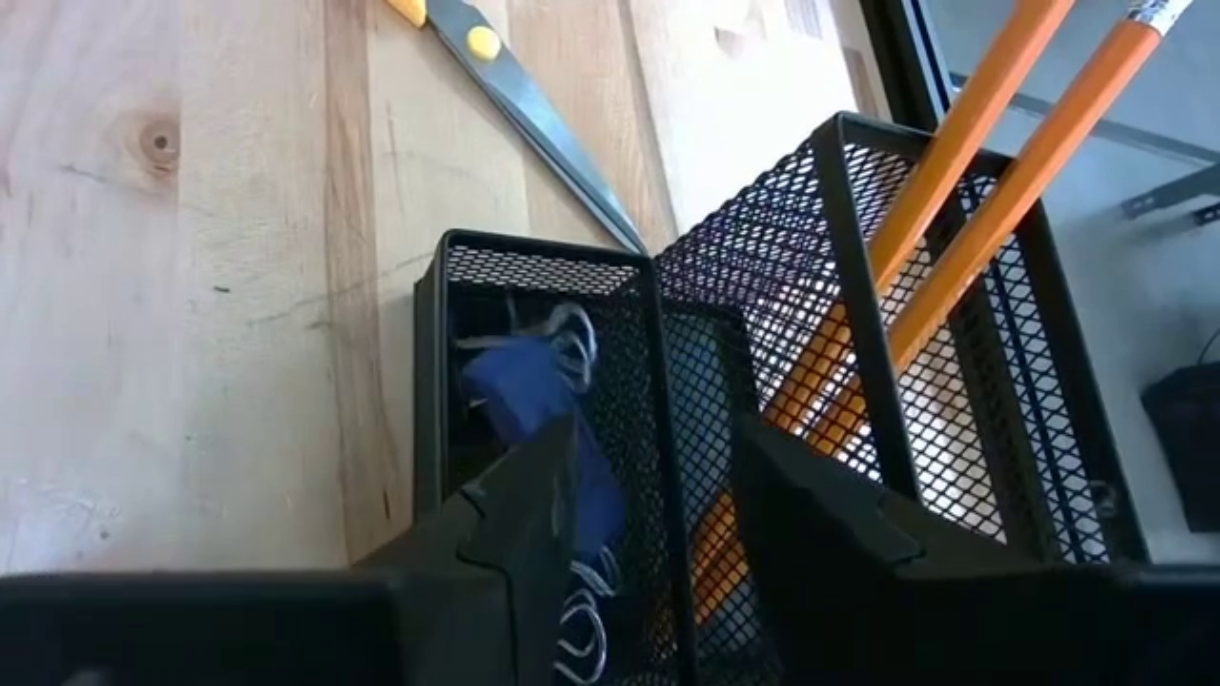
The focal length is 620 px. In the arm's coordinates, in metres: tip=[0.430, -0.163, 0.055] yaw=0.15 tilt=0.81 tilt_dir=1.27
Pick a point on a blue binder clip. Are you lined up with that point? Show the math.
Blue binder clip: pixel (519, 389)
Where the gripper would land if it went straight down: (544, 483)
Error right in the picture ≈ -0.018 m
Error up in the picture ≈ 0.015 m
Picture right, in the arm's axes = (cos(yaw), sin(yaw)) = (cos(0.15), sin(0.15)) = (0.989, 0.149)
Picture up, in the arm's axes = (-sin(yaw), cos(yaw)) = (-0.149, 0.989)
Move = error right · picture right + error up · picture up = -0.018 · (0.989, 0.149) + 0.015 · (-0.149, 0.989) = (-0.020, 0.012) m
New position = tip + move = (0.430, -0.163) + (-0.020, 0.012) = (0.410, -0.151) m
Length of the move = √((-0.020)² + 0.012²) = 0.023 m
Lined up (within 0.02 m)? 0.023 ≥ 0.02, so no
